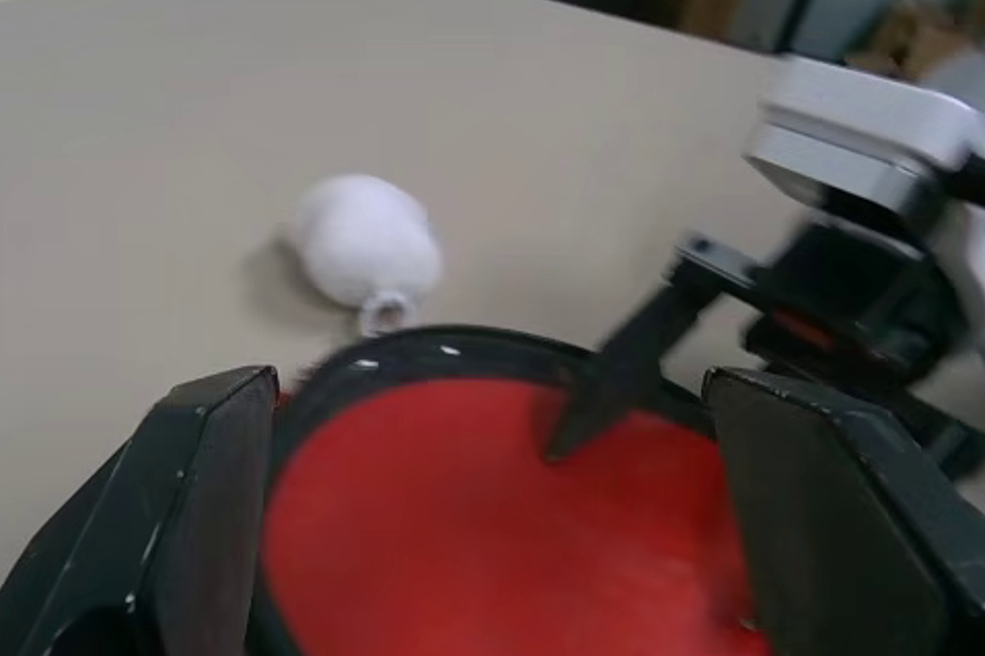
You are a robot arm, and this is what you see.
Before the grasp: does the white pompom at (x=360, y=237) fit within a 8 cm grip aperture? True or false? true
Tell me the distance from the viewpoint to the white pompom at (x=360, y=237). 301 mm
